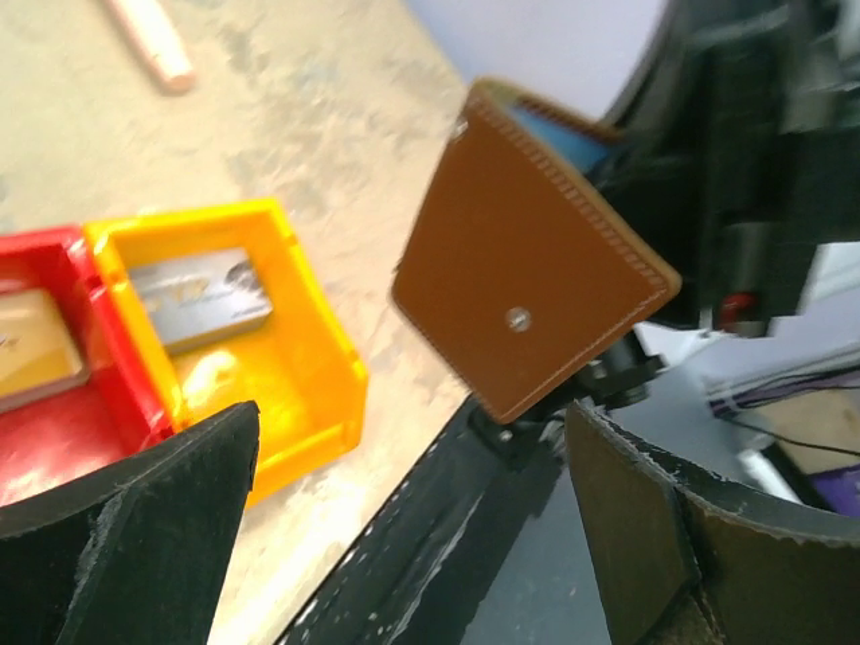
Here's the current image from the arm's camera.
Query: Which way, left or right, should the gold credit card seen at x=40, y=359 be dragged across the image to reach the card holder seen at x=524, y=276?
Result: right
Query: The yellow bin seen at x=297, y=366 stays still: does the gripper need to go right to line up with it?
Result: no
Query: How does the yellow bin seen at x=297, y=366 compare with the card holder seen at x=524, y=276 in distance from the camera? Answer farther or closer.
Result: farther
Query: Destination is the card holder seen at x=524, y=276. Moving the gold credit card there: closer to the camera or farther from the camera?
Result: closer
